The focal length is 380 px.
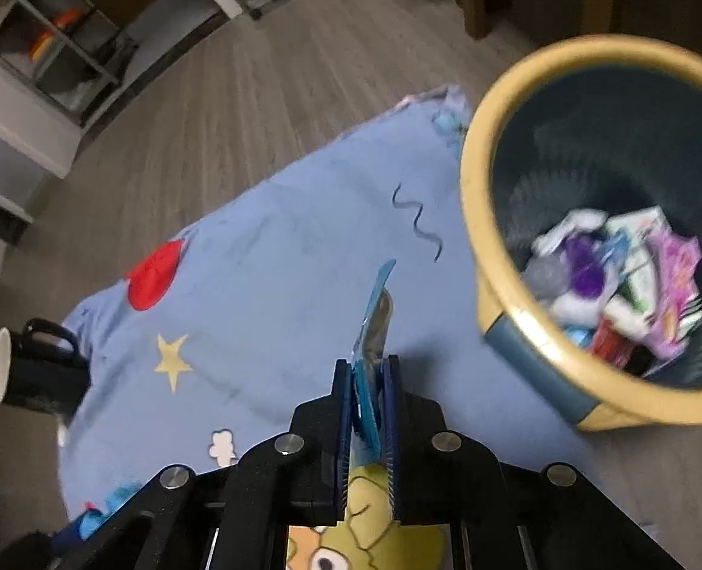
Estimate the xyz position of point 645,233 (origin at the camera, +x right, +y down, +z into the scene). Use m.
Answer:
(0.287, -0.050, 0.281)

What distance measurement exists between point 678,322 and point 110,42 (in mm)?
2754

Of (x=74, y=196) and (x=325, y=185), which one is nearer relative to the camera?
(x=325, y=185)

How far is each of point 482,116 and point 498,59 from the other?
48.8cm

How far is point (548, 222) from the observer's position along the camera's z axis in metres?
0.352

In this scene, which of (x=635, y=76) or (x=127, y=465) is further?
(x=127, y=465)

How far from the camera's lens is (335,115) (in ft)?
2.141

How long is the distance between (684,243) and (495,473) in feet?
1.145

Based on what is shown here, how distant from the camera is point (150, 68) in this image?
4.431ft

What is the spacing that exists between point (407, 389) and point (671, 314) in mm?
262

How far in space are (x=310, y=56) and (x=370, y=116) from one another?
32.0 centimetres

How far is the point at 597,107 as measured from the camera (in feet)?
0.738

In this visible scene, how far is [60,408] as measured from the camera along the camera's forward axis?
303 millimetres

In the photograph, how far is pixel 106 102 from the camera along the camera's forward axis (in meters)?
1.529

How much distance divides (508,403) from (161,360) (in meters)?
0.273

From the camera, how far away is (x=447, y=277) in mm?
206

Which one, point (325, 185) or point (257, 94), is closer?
point (325, 185)

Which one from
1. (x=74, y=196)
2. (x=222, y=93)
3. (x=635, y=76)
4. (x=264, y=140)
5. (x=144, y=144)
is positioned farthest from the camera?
(x=74, y=196)

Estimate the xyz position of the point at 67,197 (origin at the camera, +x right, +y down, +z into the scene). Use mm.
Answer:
(-1253, -372, 1263)

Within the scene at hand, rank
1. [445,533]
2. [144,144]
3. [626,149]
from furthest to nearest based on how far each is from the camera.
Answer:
[144,144] > [626,149] > [445,533]

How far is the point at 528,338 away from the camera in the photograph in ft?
0.514

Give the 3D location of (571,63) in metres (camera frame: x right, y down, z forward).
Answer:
(0.153, -0.156, 0.195)

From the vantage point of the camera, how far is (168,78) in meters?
1.158
